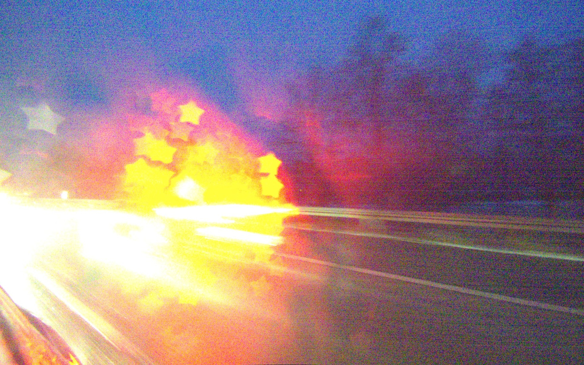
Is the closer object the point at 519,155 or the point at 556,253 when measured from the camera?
the point at 556,253

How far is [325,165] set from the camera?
1212 inches

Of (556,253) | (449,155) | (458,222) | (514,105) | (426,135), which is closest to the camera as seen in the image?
(556,253)

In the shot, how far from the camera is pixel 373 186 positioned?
26556 millimetres

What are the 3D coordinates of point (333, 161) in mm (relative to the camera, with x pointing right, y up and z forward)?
(4502, 1838, 29542)

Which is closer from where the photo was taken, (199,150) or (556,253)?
(556,253)

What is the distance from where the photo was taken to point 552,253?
249 inches

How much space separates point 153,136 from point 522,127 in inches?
2315

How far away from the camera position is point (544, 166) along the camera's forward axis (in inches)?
1195

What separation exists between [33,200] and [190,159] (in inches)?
1487

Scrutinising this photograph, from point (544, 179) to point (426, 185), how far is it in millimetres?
15627

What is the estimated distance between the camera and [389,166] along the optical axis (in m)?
25.2

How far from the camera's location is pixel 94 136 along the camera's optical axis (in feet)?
10.4

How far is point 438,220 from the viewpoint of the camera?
812 cm

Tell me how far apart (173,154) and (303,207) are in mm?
61013

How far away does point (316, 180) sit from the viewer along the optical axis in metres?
31.8

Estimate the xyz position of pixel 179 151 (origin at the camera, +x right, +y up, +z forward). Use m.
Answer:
(-21.46, 5.86, 60.55)

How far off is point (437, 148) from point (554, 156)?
15420 millimetres

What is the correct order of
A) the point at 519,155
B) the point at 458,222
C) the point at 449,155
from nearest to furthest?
the point at 458,222, the point at 449,155, the point at 519,155

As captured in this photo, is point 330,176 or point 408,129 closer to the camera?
point 330,176

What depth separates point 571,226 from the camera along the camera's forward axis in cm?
637

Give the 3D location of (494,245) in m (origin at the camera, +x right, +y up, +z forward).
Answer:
(4.94, -1.48, 7.24)

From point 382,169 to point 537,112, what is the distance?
1844 cm
